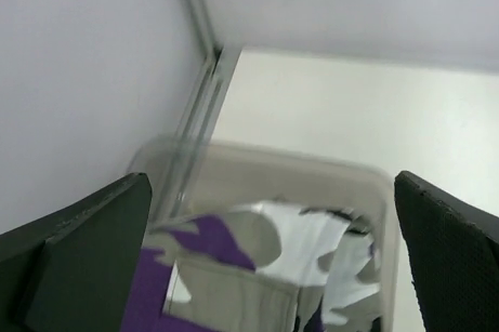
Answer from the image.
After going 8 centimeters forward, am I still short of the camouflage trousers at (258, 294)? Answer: No
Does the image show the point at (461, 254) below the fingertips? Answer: Yes
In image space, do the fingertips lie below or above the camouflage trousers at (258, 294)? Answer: Above
